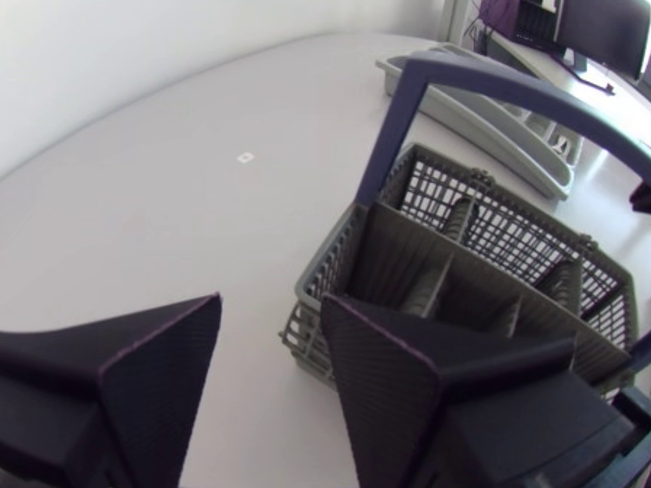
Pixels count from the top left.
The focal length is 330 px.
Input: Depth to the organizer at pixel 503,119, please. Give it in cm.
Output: 44.2
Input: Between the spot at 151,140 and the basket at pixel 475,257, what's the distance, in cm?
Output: 41.1
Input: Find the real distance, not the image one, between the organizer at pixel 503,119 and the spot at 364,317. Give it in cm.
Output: 50.2
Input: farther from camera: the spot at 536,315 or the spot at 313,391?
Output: spot at 313,391
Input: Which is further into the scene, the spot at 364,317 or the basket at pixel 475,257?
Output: basket at pixel 475,257
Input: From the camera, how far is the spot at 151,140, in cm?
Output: 38.6
